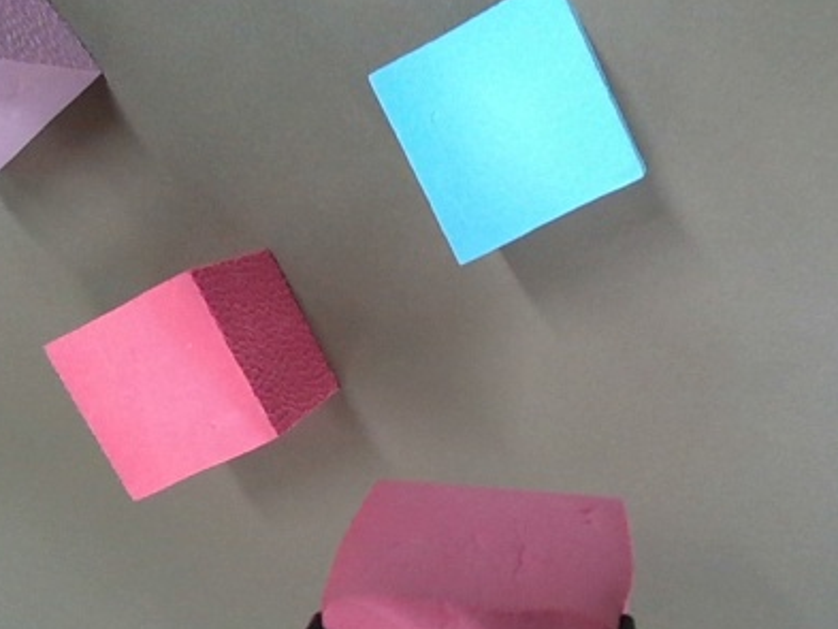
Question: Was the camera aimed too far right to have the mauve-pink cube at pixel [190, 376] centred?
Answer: yes

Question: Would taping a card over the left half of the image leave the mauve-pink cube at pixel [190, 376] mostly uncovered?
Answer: no

